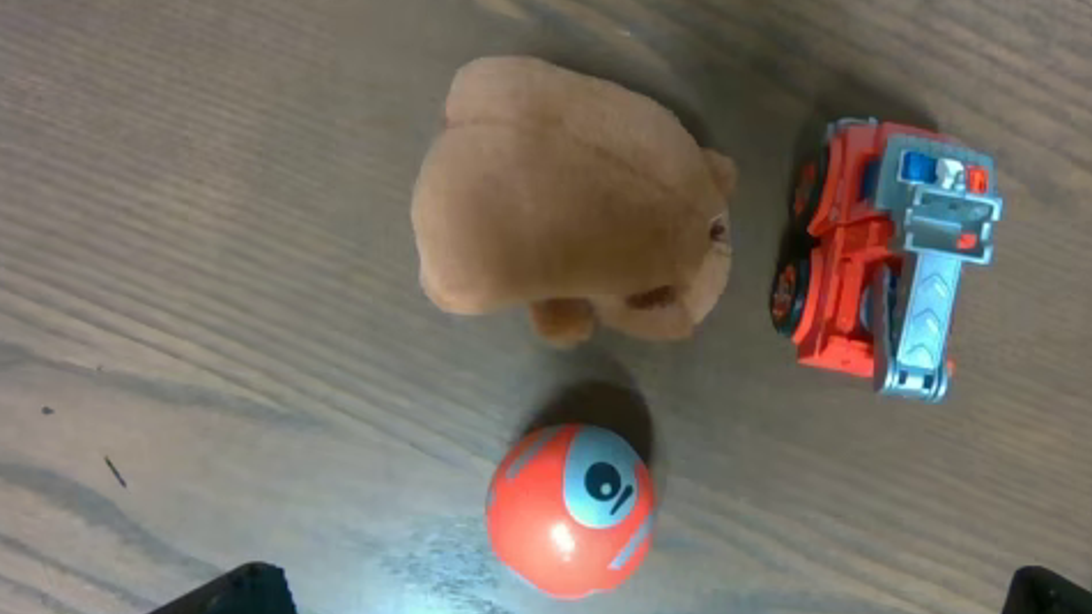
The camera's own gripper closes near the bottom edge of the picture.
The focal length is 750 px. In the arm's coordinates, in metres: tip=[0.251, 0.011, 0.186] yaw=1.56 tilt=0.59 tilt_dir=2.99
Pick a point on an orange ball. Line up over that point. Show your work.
Orange ball: pixel (571, 497)
Spot straight below the gripper: (589, 505)
Offset right in the image: about -0.005 m
Offset up in the image: about 0.002 m
Image right, in the arm's axes = (cos(yaw), sin(yaw)) = (cos(1.56), sin(1.56)) = (0.011, 1.000)
Image up, in the arm's axes = (-sin(yaw), cos(yaw)) = (-1.000, 0.011)
Move = offset right * image right + offset up * image up = -0.005 * (0.011, 1.000) + 0.002 * (-1.000, 0.011) = (-0.002, -0.005) m
Target = tip + move = (0.251, 0.011) + (-0.002, -0.005) = (0.249, 0.006) m
Length of the move = sqrt((-0.002)^2 + (-0.005)^2) = 0.005 m
Already lined up (within 0.02 m)? 0.005 < 0.02, so yes
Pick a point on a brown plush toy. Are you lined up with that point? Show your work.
Brown plush toy: pixel (571, 187)
Spot straight below the gripper: (589, 505)
Offset right in the image: about -0.007 m
Offset up in the image: about 0.092 m
Image right, in the arm's axes = (cos(yaw), sin(yaw)) = (cos(1.56), sin(1.56)) = (0.011, 1.000)
Image up, in the arm's axes = (-sin(yaw), cos(yaw)) = (-1.000, 0.011)
Move = offset right * image right + offset up * image up = -0.007 * (0.011, 1.000) + 0.092 * (-1.000, 0.011) = (-0.092, -0.006) m
Target = tip + move = (0.251, 0.011) + (-0.092, -0.006) = (0.159, 0.005) m
Length of the move = sqrt((-0.092)^2 + (-0.006)^2) = 0.092 m
Lined up (within 0.02 m)? 0.092 >= 0.02, so no
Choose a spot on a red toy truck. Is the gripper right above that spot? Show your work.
Red toy truck: pixel (897, 203)
Spot straight below the gripper: (589, 505)
Offset right in the image: about 0.096 m
Offset up in the image: about 0.095 m
Image right, in the arm's axes = (cos(yaw), sin(yaw)) = (cos(1.56), sin(1.56)) = (0.011, 1.000)
Image up, in the arm's axes = (-sin(yaw), cos(yaw)) = (-1.000, 0.011)
Move = offset right * image right + offset up * image up = 0.096 * (0.011, 1.000) + 0.095 * (-1.000, 0.011) = (-0.094, 0.097) m
Target = tip + move = (0.251, 0.011) + (-0.094, 0.097) = (0.157, 0.108) m
Length of the move = sqrt((-0.094)^2 + 0.097^2) = 0.135 m
Lined up (within 0.02 m)? 0.135 >= 0.02, so no
